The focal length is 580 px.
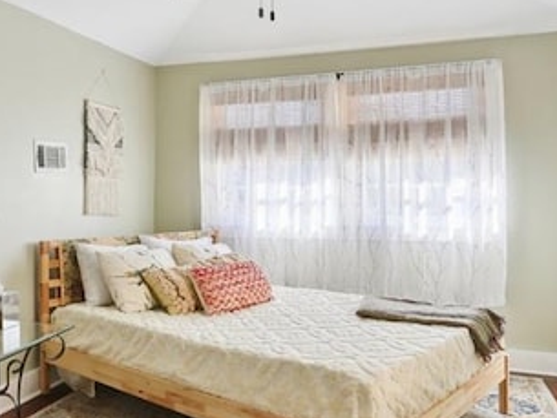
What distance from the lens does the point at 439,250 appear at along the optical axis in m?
4.37

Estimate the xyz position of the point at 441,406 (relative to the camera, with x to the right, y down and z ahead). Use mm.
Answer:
(700, 875, 2735)

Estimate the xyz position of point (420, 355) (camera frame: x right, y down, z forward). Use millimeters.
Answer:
(598, 633, 2656)

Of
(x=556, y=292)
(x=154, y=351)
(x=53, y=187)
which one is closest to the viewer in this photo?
(x=154, y=351)

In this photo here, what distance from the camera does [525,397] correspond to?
3.85 metres

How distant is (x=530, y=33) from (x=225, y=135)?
7.45 ft

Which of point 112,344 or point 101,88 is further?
point 101,88

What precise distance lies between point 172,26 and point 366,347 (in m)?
2.99

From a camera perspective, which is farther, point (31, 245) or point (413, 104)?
point (413, 104)

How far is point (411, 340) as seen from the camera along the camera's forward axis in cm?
284

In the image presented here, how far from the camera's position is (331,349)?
2656 millimetres

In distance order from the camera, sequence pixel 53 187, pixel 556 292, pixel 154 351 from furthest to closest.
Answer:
1. pixel 556 292
2. pixel 53 187
3. pixel 154 351

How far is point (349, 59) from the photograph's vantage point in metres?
4.59

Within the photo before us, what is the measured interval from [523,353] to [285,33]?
2.88 m

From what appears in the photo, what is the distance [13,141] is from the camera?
3.22 meters

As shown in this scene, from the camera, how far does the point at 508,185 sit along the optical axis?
4351 mm

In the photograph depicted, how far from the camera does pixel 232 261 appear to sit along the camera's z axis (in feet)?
12.3

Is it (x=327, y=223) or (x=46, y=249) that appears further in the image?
(x=327, y=223)

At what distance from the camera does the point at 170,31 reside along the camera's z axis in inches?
179

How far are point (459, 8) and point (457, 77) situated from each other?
1.54 ft

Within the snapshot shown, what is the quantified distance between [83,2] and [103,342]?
2151mm

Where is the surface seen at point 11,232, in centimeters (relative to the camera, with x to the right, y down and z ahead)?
(-158, 14, 322)

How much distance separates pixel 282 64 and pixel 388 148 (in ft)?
3.61
